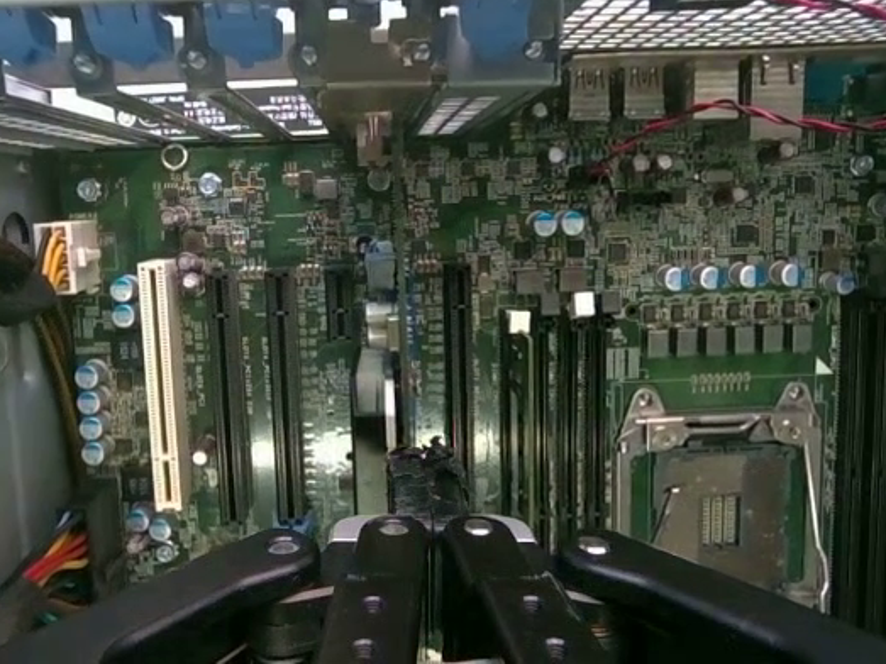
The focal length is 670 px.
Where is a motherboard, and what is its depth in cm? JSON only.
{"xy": [588, 312], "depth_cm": 21.7}
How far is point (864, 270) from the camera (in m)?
0.234
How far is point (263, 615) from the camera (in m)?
0.092
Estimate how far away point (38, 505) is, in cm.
21.8
